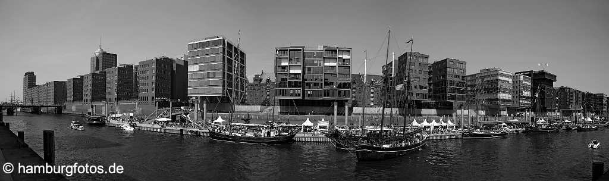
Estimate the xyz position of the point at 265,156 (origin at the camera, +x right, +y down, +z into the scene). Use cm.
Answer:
(-665, 1121, 5656)

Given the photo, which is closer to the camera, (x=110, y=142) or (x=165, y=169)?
(x=165, y=169)

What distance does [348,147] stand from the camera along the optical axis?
5788cm

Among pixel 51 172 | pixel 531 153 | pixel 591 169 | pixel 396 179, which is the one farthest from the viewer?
pixel 531 153

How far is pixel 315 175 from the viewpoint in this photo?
43125 millimetres

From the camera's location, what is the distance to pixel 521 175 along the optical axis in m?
46.4

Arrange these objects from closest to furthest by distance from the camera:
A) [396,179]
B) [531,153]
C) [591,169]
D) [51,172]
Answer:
1. [51,172]
2. [396,179]
3. [591,169]
4. [531,153]

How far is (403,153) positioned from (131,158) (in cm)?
4536

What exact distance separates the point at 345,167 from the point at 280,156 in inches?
504

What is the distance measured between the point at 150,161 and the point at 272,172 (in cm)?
2063

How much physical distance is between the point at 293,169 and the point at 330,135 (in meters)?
28.0

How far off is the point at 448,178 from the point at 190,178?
32.8 meters

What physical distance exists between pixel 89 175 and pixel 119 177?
419cm

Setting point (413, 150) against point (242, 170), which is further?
point (413, 150)

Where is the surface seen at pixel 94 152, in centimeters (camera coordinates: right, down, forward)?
(-3722, 1093, 5888)

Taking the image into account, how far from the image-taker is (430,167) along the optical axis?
5025 centimetres

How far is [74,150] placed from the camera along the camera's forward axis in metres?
60.1

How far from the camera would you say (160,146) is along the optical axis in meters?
66.6

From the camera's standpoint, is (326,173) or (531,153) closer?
(326,173)

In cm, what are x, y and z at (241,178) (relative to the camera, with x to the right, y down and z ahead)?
(-786, 1088, 4112)

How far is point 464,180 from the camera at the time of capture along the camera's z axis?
4250 cm

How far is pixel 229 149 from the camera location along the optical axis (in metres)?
63.7

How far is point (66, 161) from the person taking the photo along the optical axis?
165 ft
